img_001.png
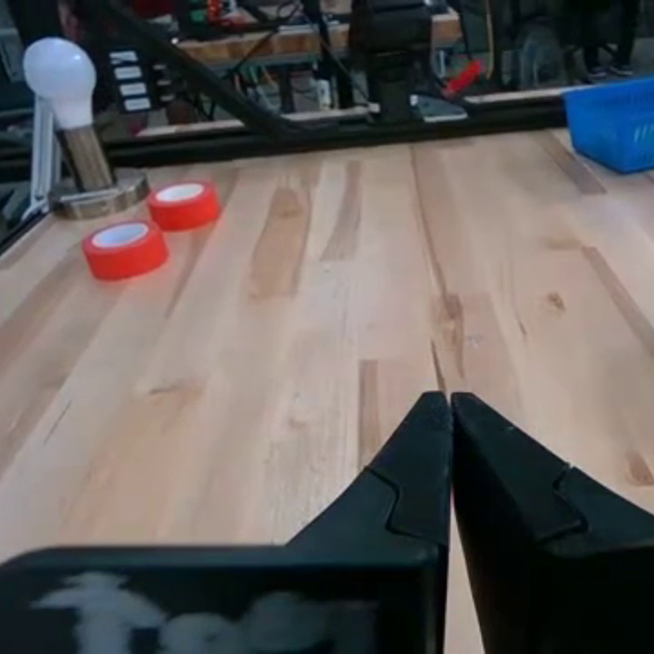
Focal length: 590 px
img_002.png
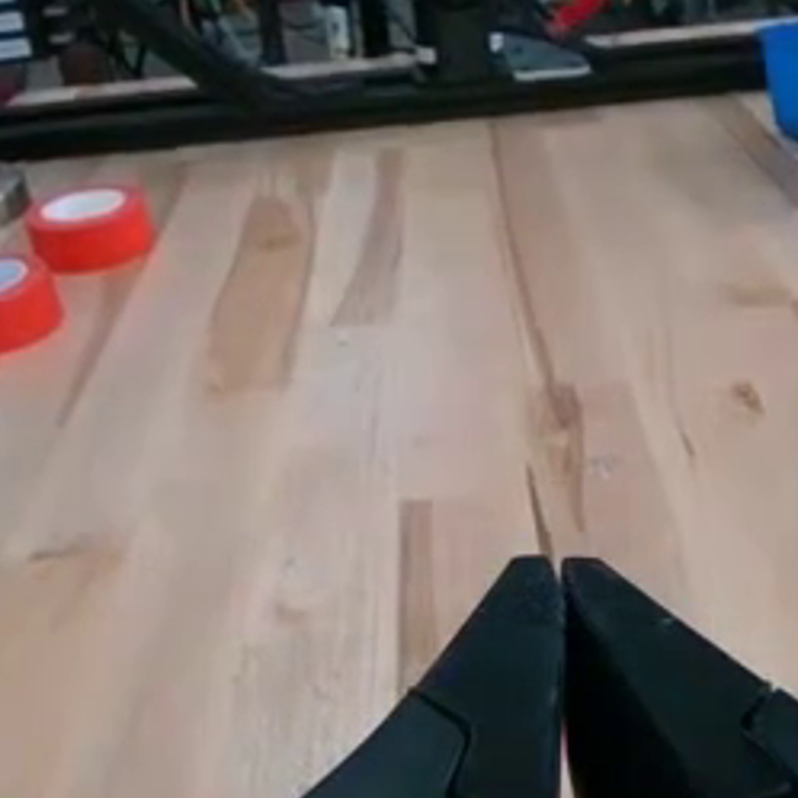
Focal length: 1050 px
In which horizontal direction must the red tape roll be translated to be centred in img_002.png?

Right.

